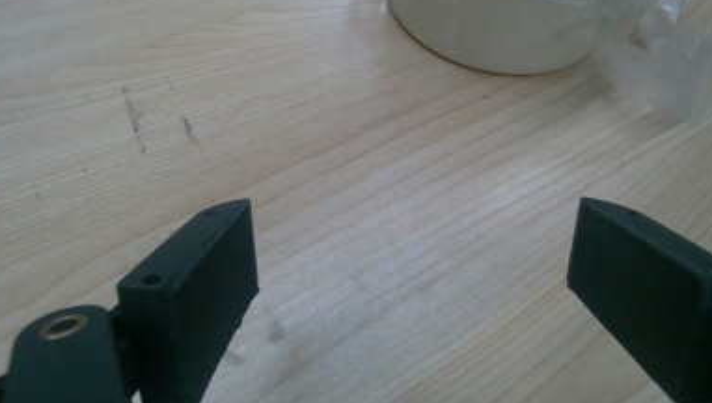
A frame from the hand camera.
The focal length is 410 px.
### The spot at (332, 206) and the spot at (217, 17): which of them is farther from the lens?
spot at (217, 17)

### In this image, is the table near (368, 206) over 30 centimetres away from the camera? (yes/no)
No

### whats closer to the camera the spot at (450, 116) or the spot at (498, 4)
spot at (498, 4)

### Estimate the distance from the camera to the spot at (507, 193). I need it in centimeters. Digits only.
17.7

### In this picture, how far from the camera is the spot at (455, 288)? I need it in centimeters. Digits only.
15.6

